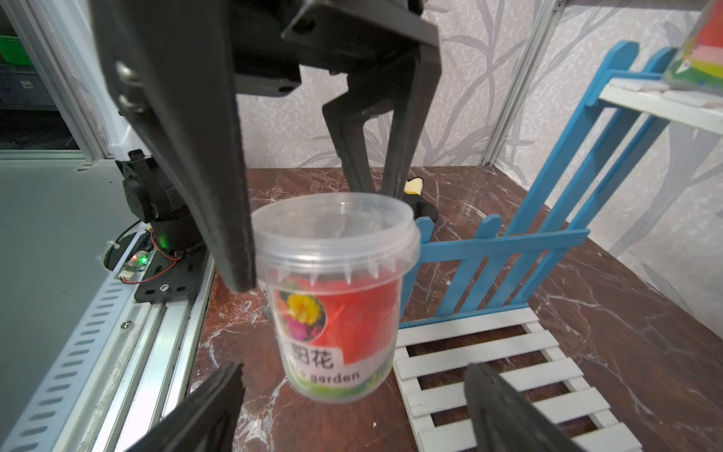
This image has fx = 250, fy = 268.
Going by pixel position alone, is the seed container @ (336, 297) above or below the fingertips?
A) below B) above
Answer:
B
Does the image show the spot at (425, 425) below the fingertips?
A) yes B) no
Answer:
A
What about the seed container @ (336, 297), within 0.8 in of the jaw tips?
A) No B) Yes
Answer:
A
